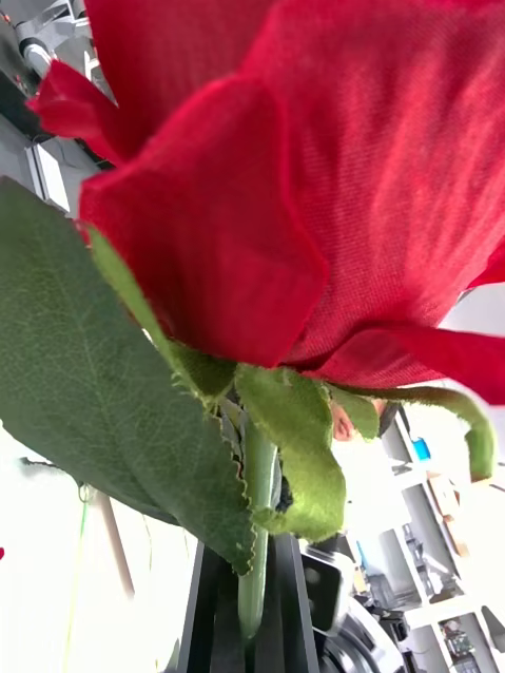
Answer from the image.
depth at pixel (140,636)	54.2 centimeters
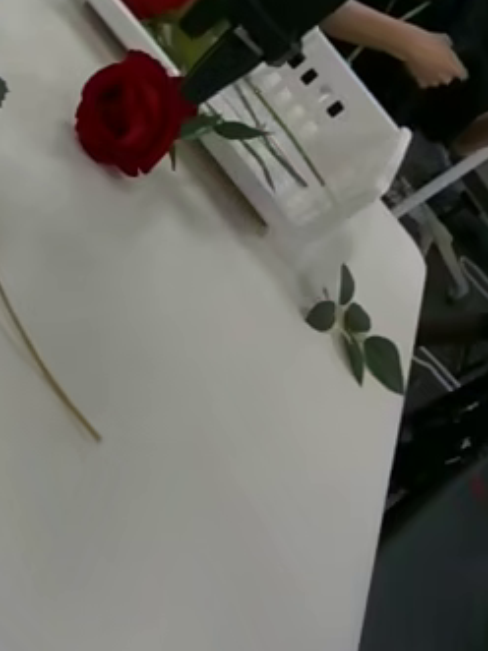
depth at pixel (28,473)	39.8 centimeters
